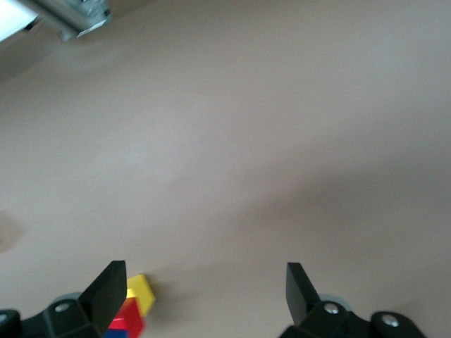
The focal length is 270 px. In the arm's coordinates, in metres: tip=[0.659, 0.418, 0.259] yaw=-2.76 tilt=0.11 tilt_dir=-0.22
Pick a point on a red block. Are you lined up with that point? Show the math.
Red block: at (127, 320)
Spot straight below the gripper: (233, 199)
Error right in the image ≈ -0.134 m
Error up in the image ≈ -0.144 m
Image right, in the arm's axes = (cos(yaw), sin(yaw)) = (cos(-2.76), sin(-2.76)) = (-0.928, -0.372)
Image up, in the arm's axes = (-sin(yaw), cos(yaw)) = (0.372, -0.928)
Move = error right × image right + error up × image up = -0.134 × (-0.928, -0.372) + (-0.144) × (0.372, -0.928) = (0.071, 0.183) m
Goal = tip + move = (0.659, 0.418) + (0.071, 0.183) = (0.730, 0.601) m
Distance to move = √(0.071² + 0.183²) = 0.196 m
Lined up (within 0.02 m)? 0.196 ≥ 0.02, so no
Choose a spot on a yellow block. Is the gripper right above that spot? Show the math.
Yellow block: at (138, 288)
Spot straight below the gripper: (233, 199)
Error right in the image ≈ -0.144 m
Error up in the image ≈ -0.132 m
Image right, in the arm's axes = (cos(yaw), sin(yaw)) = (cos(-2.76), sin(-2.76)) = (-0.928, -0.372)
Image up, in the arm's axes = (-sin(yaw), cos(yaw)) = (0.372, -0.928)
Move = error right × image right + error up × image up = -0.144 × (-0.928, -0.372) + (-0.132) × (0.372, -0.928) = (0.085, 0.176) m
Goal = tip + move = (0.659, 0.418) + (0.085, 0.176) = (0.744, 0.594) m
Distance to move = √(0.085² + 0.176²) = 0.195 m
Lined up (within 0.02 m)? 0.195 ≥ 0.02, so no
